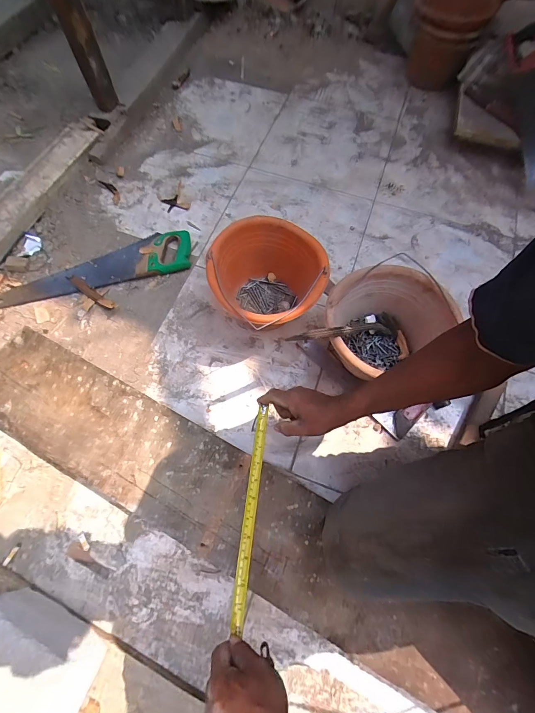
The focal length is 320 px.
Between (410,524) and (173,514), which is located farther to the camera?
(173,514)

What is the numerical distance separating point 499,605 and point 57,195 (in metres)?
1.279

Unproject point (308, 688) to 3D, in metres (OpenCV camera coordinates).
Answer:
(0.065, 0.537, 0.555)

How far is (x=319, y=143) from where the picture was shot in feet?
3.272

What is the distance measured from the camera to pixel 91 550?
0.609m

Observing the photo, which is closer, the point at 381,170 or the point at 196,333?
the point at 196,333

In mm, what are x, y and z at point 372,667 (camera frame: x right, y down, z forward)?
(169, 499, 550)

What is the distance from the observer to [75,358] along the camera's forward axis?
70.4 centimetres

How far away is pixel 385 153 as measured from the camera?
98.8 centimetres

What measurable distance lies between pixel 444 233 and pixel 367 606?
888 millimetres

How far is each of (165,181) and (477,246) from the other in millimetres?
913

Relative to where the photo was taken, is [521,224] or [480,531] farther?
[521,224]

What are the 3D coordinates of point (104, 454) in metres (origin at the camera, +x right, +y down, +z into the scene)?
(-0.327, 0.194, 0.646)

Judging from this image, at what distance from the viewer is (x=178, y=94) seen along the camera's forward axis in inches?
42.92

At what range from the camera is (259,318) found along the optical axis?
2.021 ft

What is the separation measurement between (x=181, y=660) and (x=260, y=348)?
1.903ft

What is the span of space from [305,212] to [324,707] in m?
1.036

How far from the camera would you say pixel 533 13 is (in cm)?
95.7

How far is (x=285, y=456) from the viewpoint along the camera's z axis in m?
0.682

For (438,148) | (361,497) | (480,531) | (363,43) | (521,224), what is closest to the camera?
(480,531)

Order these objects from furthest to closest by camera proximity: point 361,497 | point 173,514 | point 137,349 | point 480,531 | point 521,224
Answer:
point 521,224 > point 137,349 > point 173,514 > point 361,497 > point 480,531

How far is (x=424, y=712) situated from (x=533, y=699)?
0.166 meters

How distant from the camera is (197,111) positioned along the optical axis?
1.070m
